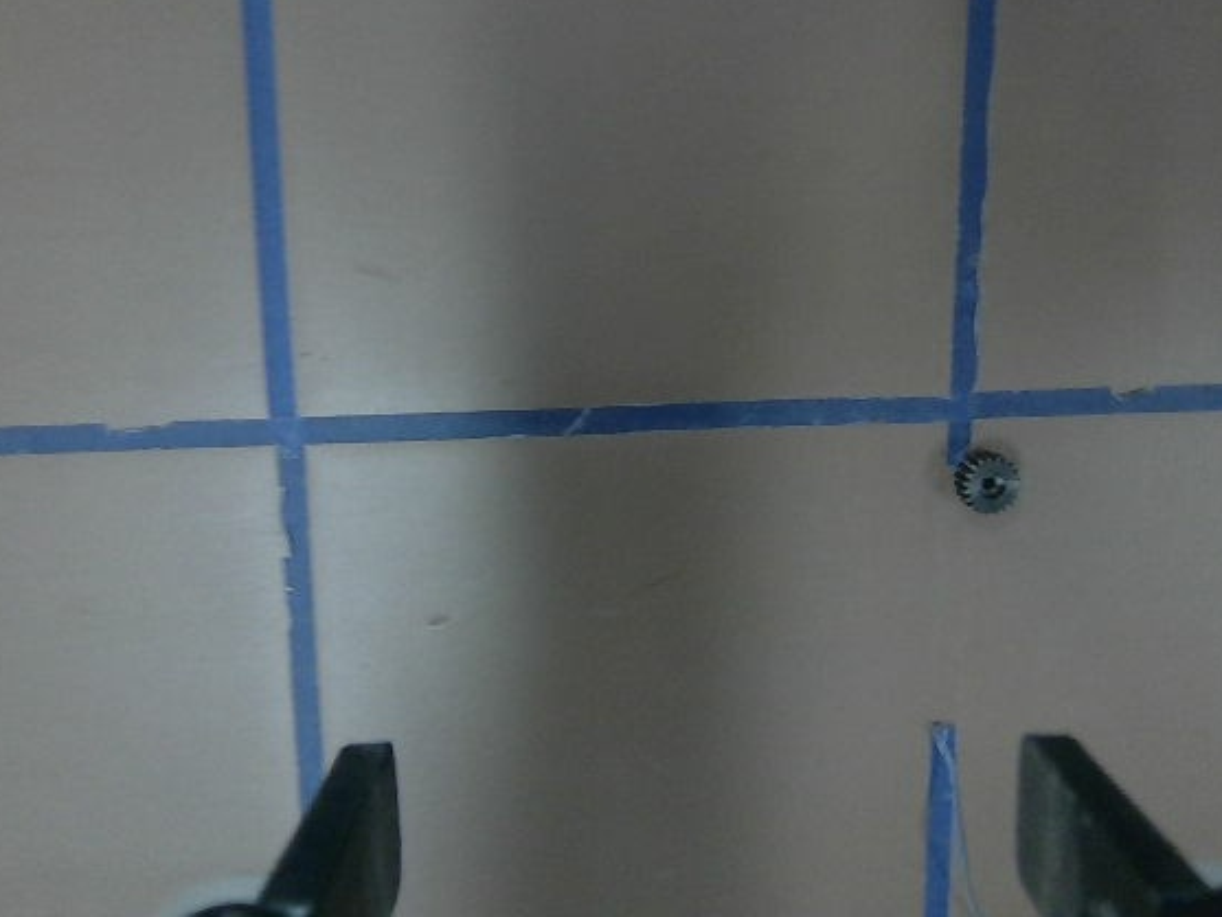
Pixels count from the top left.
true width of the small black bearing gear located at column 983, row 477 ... 0.02m
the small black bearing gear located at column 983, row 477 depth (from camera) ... 0.36m
